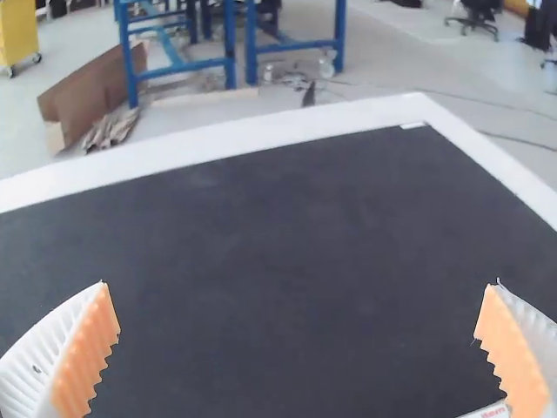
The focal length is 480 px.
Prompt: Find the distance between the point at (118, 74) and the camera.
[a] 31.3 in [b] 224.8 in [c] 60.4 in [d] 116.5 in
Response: [d]

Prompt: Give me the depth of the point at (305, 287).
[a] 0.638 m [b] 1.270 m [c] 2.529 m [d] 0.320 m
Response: [a]

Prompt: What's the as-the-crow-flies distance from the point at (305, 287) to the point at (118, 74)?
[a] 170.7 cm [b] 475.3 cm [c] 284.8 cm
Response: [c]

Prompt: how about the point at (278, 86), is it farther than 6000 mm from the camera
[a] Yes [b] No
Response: [b]

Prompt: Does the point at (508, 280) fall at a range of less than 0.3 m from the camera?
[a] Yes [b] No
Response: [b]

